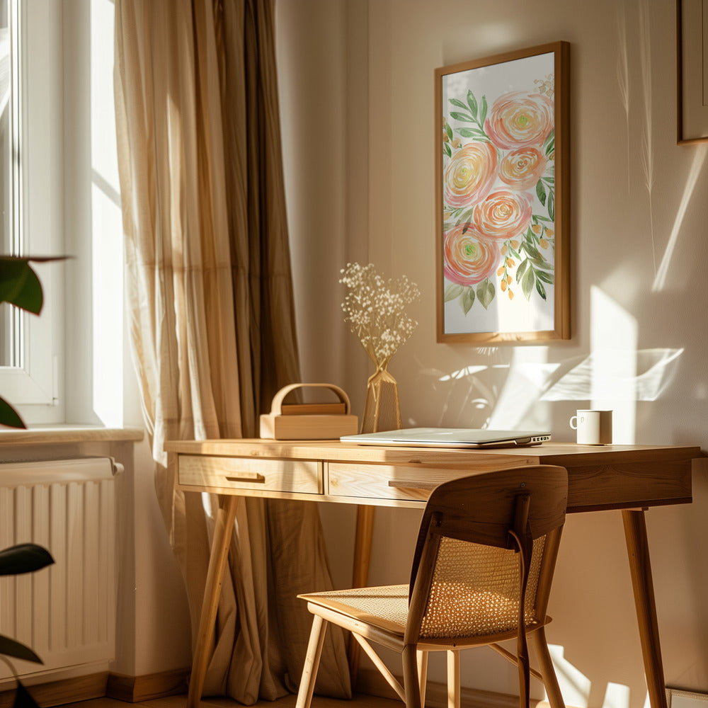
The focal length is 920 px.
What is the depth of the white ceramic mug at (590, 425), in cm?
207.4
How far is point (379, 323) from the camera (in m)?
2.555
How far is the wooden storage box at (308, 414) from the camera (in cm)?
240.0
